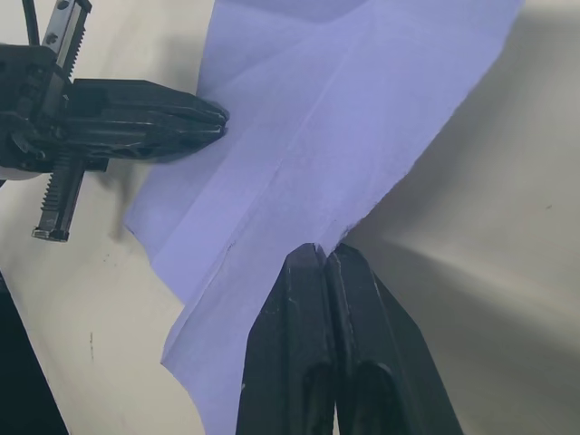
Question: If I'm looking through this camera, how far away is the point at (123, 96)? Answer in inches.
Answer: 6.2

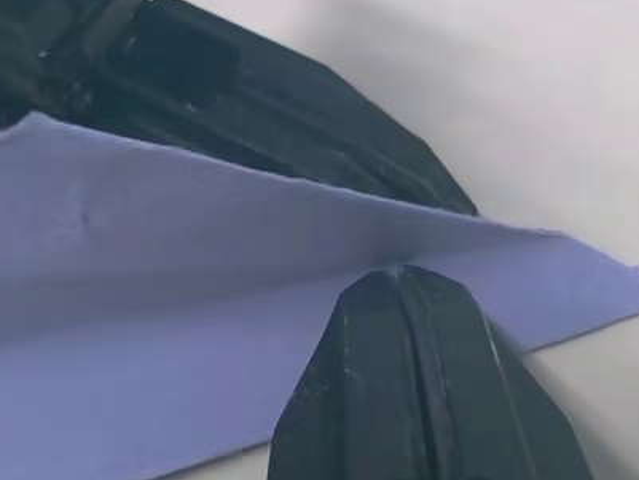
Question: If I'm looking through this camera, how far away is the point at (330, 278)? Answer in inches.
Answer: 3.9

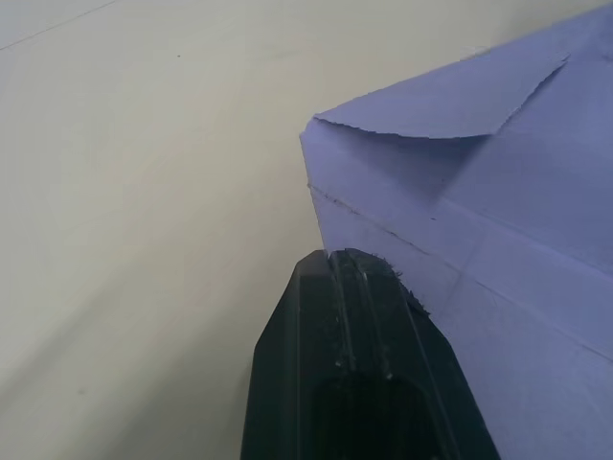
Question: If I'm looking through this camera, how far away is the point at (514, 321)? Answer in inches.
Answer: 3.5

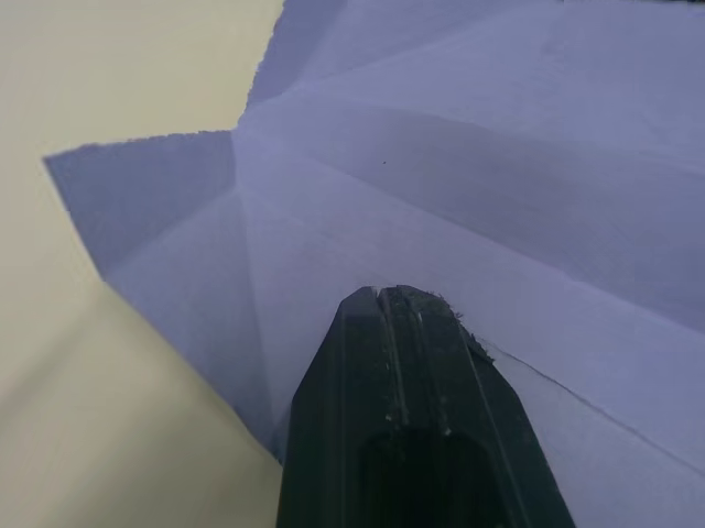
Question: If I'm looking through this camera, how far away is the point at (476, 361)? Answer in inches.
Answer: 2.6

